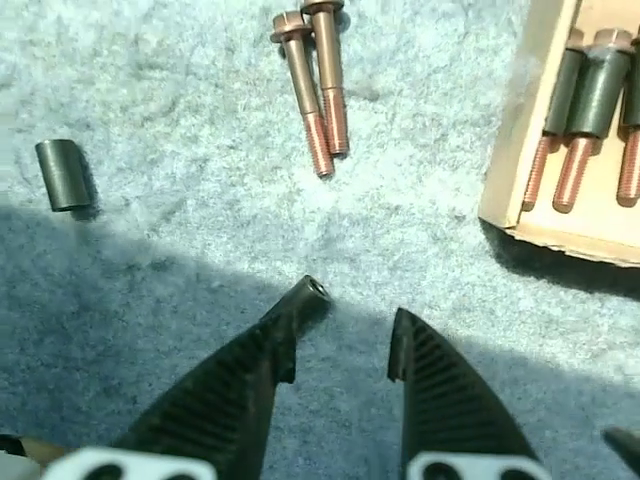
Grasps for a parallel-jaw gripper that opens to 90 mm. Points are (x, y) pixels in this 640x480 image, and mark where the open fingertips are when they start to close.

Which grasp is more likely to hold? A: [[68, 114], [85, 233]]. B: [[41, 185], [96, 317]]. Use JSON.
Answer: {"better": "A", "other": "slips"}

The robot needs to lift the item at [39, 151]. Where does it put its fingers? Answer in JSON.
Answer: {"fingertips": [[38, 183], [103, 167]]}

